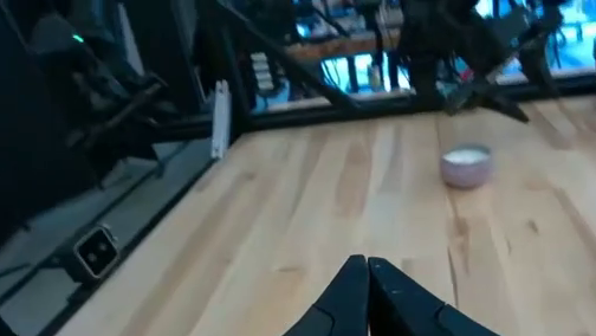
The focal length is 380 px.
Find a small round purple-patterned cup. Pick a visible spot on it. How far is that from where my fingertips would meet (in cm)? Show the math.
Where the fingertips would meet: pixel (374, 275), depth ≈ 10.9 cm
Small round purple-patterned cup: pixel (466, 160), depth ≈ 44.7 cm
Ahead = object depth - fingertip depth = 44.7 - 10.9 = 33.8 cm
Right of the fingertips ≈ 14.0 cm
Down from the fingertips ≈ -7.6 cm
Distance = √(ahead² + right² + down²) = √(33.8² + 14.0² + (-7.6)²) = 37.4 cm
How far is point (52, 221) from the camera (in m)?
2.433
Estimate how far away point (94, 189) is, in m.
2.765
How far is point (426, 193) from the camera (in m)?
0.465
